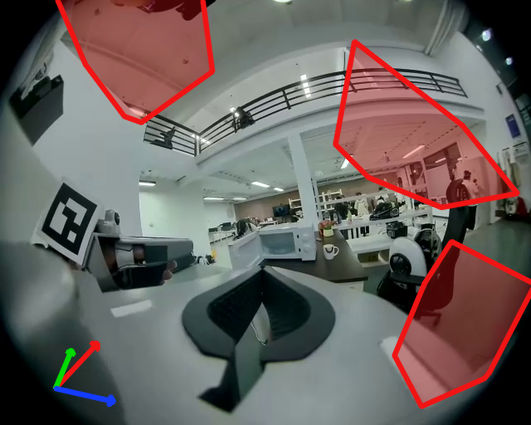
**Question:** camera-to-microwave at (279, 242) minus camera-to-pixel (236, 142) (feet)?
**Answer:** -4.1

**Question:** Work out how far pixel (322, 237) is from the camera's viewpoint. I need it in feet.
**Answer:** 4.3

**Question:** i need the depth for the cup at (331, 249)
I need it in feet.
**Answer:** 2.5

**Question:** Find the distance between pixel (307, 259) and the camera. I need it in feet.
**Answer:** 2.6

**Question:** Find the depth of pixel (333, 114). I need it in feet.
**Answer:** 5.0

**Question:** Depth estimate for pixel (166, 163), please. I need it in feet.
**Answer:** 7.4

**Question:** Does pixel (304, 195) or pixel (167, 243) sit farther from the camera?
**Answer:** pixel (304, 195)

